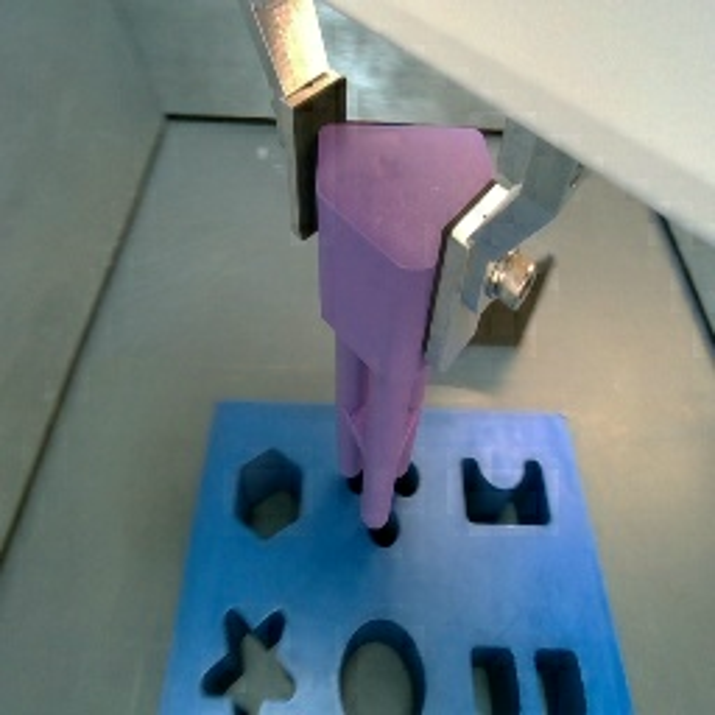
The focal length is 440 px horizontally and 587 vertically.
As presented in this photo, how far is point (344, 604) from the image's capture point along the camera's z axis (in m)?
0.228

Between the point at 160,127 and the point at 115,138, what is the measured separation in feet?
0.230

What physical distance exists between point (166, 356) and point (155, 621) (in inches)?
6.10

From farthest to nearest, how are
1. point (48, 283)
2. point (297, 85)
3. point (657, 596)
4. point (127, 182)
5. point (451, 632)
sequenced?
1. point (127, 182)
2. point (48, 283)
3. point (657, 596)
4. point (451, 632)
5. point (297, 85)

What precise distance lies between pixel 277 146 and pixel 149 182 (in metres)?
0.139

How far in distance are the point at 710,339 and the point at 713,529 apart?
0.140m

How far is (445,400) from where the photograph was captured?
0.342 meters

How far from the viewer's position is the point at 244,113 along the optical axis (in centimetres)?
50.8

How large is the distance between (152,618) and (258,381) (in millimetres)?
142

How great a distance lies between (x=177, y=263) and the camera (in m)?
0.403

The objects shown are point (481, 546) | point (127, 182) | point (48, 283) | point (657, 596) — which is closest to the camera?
point (481, 546)

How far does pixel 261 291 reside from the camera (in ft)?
1.277

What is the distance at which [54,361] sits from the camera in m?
0.341

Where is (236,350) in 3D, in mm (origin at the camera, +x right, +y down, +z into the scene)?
(-93, -6, 360)

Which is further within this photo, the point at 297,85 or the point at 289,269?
the point at 289,269

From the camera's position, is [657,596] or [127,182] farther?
[127,182]

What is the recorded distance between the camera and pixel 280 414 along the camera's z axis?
27.7cm

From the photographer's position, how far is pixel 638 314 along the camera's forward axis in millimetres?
386

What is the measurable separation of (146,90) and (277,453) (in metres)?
0.409

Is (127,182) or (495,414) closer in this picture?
(495,414)

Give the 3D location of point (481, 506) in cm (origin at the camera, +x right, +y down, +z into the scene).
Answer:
(8.5, 7.0, 27.8)

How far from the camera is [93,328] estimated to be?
369mm

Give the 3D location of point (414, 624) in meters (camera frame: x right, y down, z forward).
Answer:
(0.034, 0.102, 0.224)
